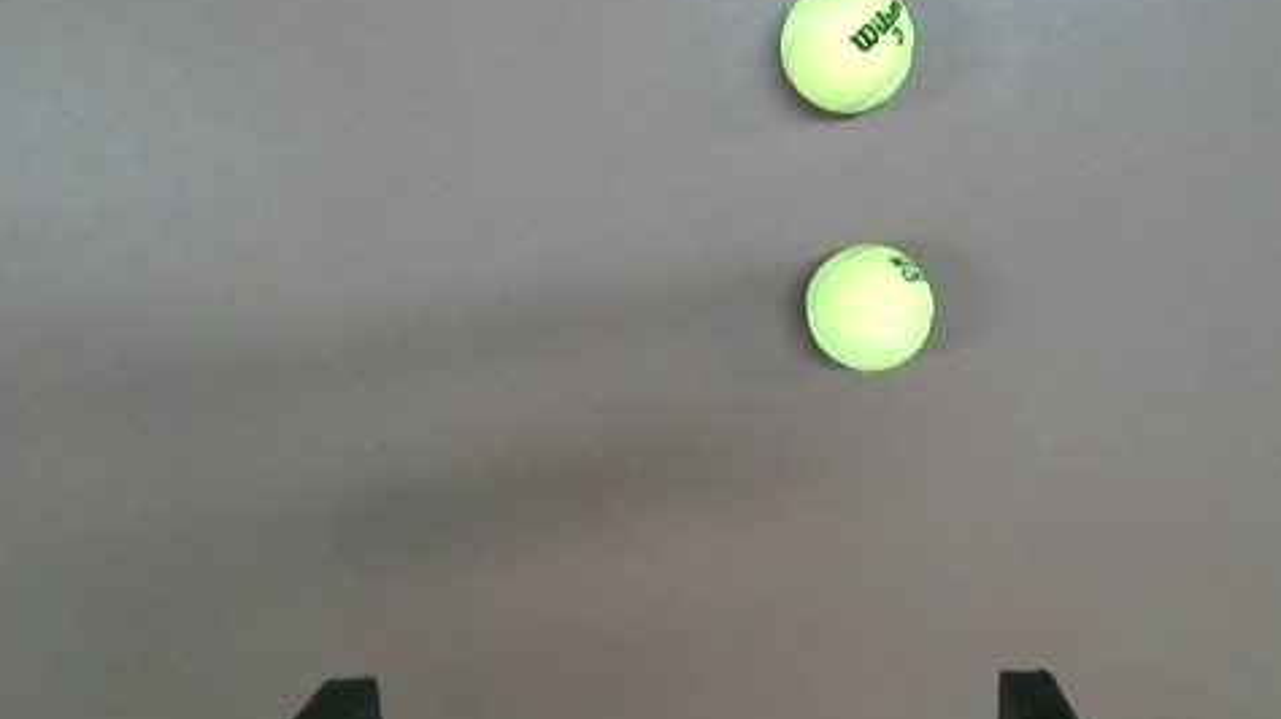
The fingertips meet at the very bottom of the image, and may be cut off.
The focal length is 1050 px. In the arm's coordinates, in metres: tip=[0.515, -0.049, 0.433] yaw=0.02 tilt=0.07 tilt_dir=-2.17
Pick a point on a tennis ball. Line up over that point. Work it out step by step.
Tennis ball: at (847, 47)
Going straight down, the gripper lands at: (763, 283)
Error right in the image ≈ 0.045 m
Error up in the image ≈ 0.125 m
Image right, in the arm's axes = (cos(yaw), sin(yaw)) = (cos(0.02), sin(0.02)) = (1.000, 0.020)
Image up, in the arm's axes = (-sin(yaw), cos(yaw)) = (-0.020, 1.000)
Move = error right × image right + error up × image up = 0.045 × (1.000, 0.020) + 0.125 × (-0.020, 1.000) = (0.042, 0.126) m
Target = tip + move = (0.515, -0.049) + (0.042, 0.126) = (0.557, 0.077) m
Length of the move = √(0.042² + 0.126²) = 0.133 m
Already lined up (within 0.02 m)? 0.133 ≥ 0.02, so no
